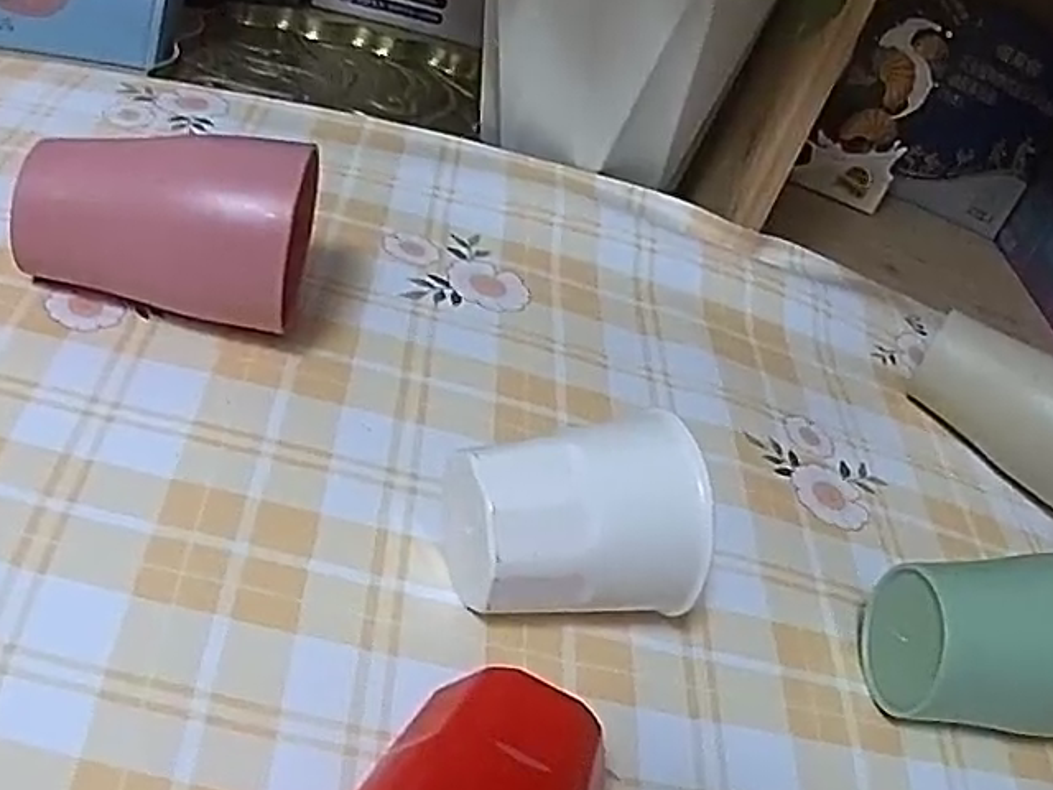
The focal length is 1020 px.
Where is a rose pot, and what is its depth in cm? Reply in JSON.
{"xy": [619, 41], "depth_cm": 46.3}
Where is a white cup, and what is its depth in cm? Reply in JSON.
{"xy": [601, 517], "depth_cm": 28.2}
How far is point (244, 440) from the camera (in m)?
0.33
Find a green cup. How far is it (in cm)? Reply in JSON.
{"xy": [1048, 644], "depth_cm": 30.1}
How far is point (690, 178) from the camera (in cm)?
58.1
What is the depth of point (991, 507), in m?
0.45
